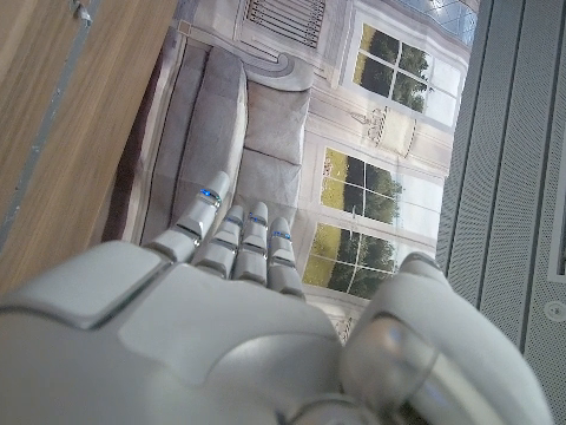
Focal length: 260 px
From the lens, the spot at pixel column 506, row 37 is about one hundred fifty-four centimetres away.
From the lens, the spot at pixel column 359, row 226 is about sixty-seven centimetres away.
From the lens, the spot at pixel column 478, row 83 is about one hundred sixty-two centimetres away.
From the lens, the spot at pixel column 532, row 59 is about one hundred thirty-five centimetres away.
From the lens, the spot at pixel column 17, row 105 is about twenty-seven centimetres away.
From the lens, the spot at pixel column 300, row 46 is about sixty-nine centimetres away.
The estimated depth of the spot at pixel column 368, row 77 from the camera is seventy-four centimetres.
